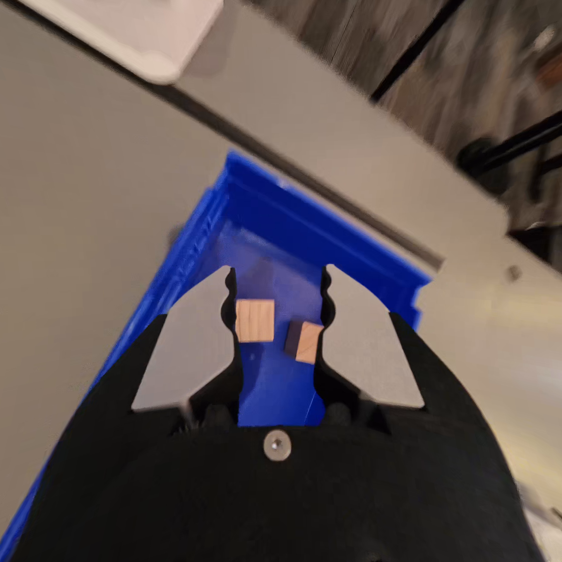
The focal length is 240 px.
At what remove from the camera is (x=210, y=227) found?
0.206 metres

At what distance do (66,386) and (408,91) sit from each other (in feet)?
6.314

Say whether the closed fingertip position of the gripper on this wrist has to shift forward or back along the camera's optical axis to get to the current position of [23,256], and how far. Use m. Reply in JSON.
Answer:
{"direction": "forward", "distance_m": 0.066}

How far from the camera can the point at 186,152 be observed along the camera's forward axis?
0.865 feet

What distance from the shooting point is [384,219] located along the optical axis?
345 millimetres

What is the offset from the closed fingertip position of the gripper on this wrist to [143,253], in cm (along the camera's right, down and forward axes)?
(-14.0, -2.2, 9.7)

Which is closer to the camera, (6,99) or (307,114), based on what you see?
(6,99)

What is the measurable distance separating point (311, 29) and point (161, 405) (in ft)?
5.778

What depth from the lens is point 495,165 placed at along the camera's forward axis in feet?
4.567

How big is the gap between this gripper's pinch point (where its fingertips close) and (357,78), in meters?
1.620

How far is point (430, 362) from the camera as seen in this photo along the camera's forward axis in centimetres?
7.3

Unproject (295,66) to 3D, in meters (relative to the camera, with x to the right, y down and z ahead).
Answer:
(0.019, -0.288, 0.317)

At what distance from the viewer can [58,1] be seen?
231mm

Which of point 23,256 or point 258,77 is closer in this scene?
point 23,256

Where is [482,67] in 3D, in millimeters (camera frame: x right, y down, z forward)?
(1386, -1469, 1624)

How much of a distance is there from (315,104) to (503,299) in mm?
492

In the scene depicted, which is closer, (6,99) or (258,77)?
(6,99)

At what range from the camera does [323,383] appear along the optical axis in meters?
0.073

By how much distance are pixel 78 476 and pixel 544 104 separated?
3078 mm

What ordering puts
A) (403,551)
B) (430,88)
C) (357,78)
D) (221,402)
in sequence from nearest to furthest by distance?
1. (403,551)
2. (221,402)
3. (357,78)
4. (430,88)

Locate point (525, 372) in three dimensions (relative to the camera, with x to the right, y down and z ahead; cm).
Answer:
(47.3, 17.7, 45.7)

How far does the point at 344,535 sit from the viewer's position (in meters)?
0.039

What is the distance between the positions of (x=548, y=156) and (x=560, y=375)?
7.338 feet

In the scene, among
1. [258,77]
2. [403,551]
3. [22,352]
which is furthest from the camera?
[258,77]

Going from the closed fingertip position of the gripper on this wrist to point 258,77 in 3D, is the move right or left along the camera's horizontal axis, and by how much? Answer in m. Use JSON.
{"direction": "left", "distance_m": 0.027}

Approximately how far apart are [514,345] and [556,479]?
10.76 inches

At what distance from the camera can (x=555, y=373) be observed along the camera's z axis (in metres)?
0.486
